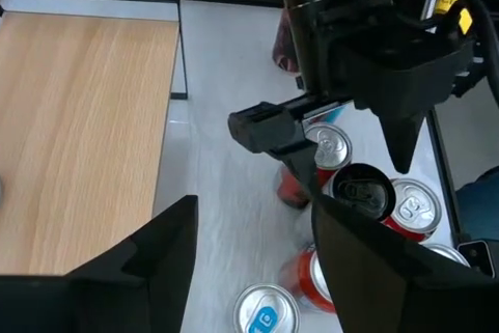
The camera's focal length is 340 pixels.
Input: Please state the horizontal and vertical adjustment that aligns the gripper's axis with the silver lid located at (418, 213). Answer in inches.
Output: 6.8 inches right, 4.2 inches down
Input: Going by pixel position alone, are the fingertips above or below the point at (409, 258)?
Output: above
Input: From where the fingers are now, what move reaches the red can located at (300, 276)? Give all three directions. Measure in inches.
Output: 2.4 inches right, 6.3 inches down, 6.1 inches forward
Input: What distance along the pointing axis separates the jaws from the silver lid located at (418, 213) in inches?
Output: approx. 7.0 inches
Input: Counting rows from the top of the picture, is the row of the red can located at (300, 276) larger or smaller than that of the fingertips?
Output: larger
